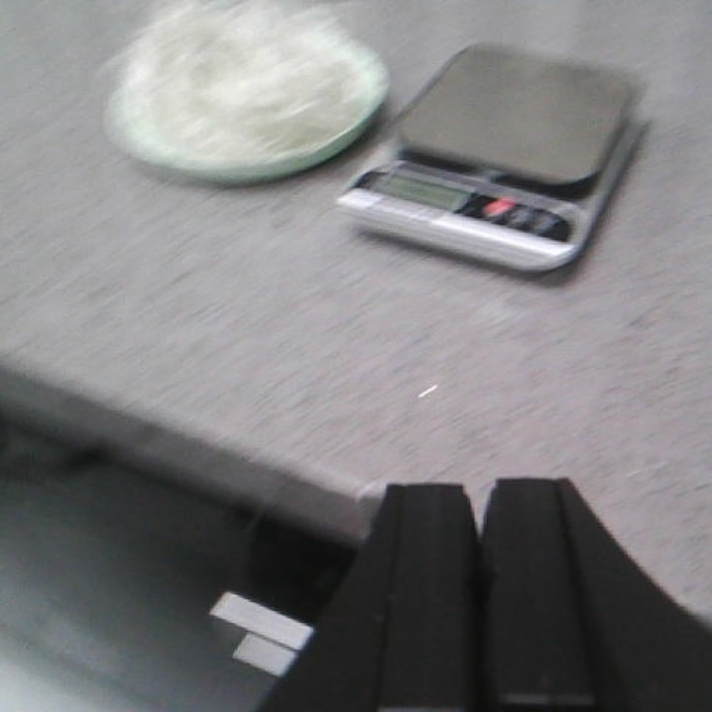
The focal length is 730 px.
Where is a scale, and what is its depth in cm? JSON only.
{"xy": [512, 152], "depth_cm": 45.1}
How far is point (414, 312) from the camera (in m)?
0.40
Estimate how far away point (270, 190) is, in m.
0.48
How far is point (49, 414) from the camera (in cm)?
40.4
